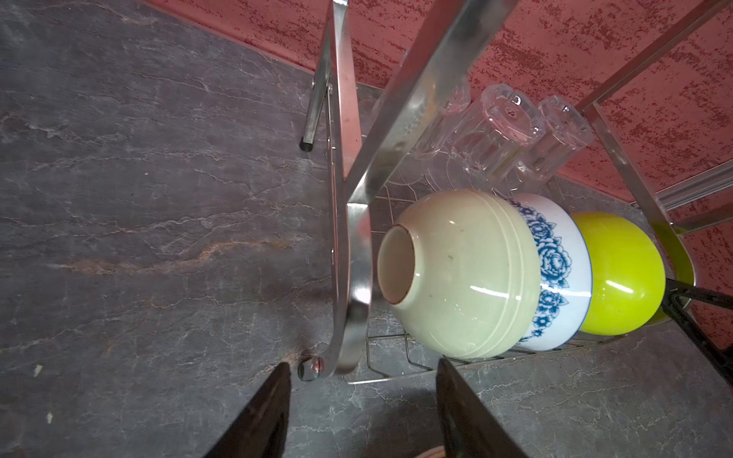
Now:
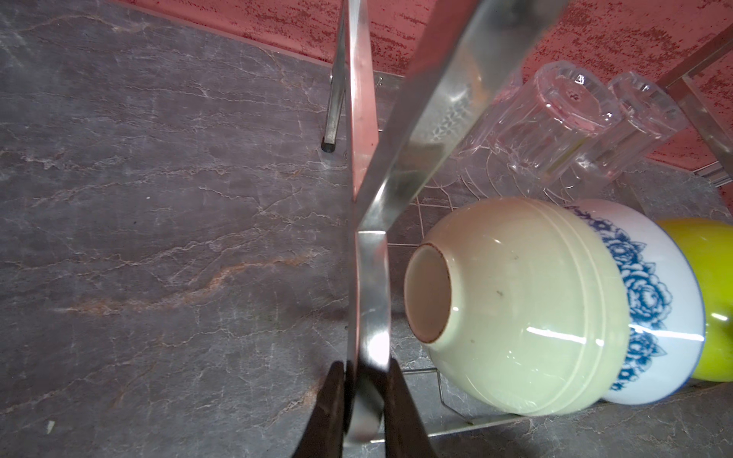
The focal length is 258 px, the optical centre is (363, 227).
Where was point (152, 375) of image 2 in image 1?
[140, 332]
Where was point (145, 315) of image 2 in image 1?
[136, 278]
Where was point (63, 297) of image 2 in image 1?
[58, 255]
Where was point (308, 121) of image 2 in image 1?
[299, 122]
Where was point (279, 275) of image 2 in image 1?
[264, 254]
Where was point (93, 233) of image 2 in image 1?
[91, 199]
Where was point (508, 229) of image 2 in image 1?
[456, 211]
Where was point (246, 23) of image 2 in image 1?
[248, 31]
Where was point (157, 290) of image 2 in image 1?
[149, 257]
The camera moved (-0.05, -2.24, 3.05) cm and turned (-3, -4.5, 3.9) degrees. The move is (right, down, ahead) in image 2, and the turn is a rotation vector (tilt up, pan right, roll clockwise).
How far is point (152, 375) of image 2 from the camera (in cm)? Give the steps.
Same point in image 1: (140, 332)
Lens distortion: small, but non-square pixels can throw off triangulation
Depth by eye ≈ 17.8 cm
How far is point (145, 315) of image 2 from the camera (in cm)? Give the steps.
Same point in image 1: (136, 278)
Lens distortion: small
Corrected for the turn = (136, 278) rotated by (3, 4.5, -3.9) degrees = (175, 275)
Disparity in y = 275 − 315 = -40 px
Pixels from centre = 275 − 227 = 48 px
Depth = (focal length × move down − pixels from centre × move ahead) ÷ disparity = (258 × (-2.24) − 48 × 3.05) ÷ (-40) = (-577.92 − 146.4) ÷ (-40) = -724.32 ÷ (-40) = 18.1 cm
